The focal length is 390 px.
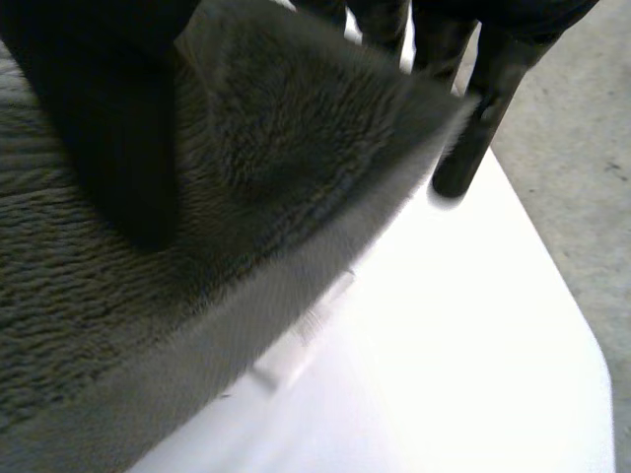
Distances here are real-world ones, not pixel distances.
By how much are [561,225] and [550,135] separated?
0.12 m

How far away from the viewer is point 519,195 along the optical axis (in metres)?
0.53

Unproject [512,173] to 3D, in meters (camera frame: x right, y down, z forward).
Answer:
(0.273, -0.081, 0.528)

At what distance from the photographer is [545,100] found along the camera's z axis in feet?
1.57

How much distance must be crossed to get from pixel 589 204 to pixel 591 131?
0.09 m

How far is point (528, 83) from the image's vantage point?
0.48m

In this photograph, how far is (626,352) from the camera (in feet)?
1.66

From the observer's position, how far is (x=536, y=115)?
0.49 m

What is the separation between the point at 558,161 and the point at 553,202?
5.4 cm

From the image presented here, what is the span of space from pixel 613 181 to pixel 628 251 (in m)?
0.09

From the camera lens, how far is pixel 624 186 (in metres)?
0.46

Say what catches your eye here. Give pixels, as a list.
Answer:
- towel (89,297)
- white tag (297,339)

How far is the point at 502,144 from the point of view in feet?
1.72

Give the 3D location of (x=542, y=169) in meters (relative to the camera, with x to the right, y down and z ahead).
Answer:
(0.302, -0.083, 0.504)

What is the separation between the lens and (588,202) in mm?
485
